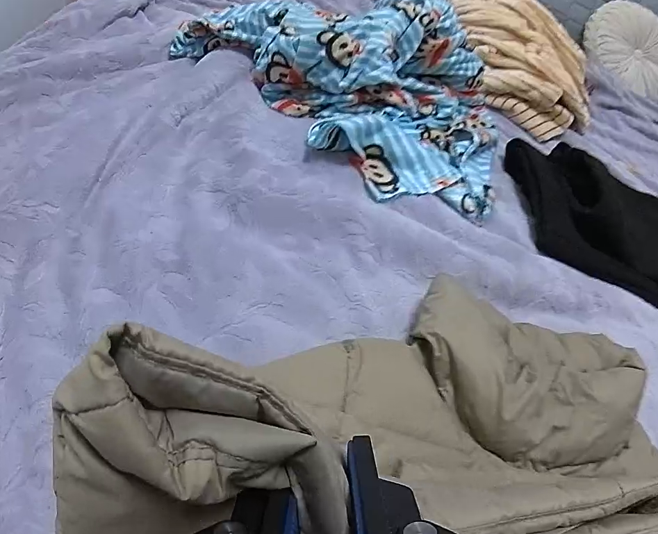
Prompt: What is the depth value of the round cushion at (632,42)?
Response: It's roughly 0.985m from the lens.

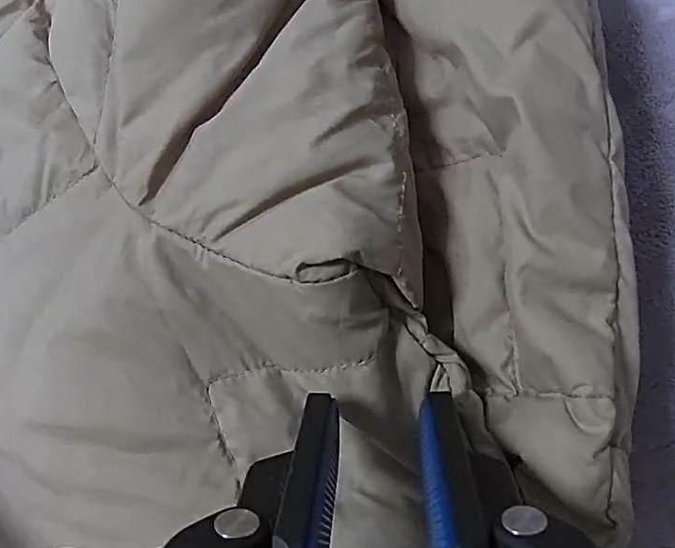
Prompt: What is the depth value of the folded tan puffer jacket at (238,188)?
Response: It's roughly 0.138m from the lens.

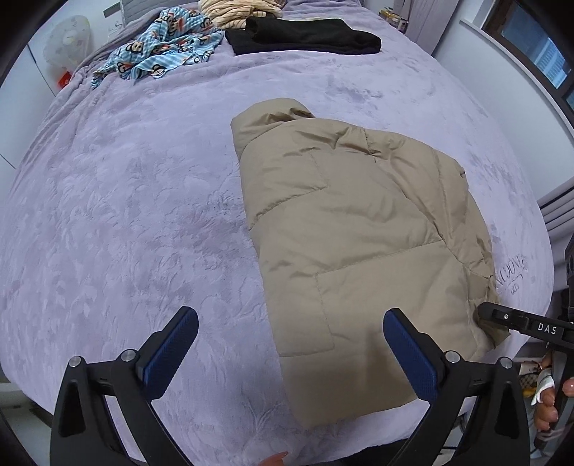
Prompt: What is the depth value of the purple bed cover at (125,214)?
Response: It's roughly 0.279m from the lens.

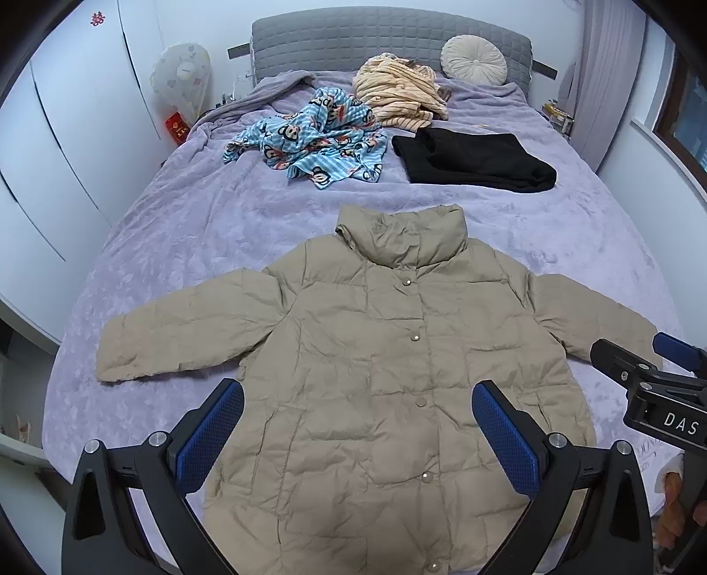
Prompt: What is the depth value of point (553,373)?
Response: It's roughly 0.341m from the lens.

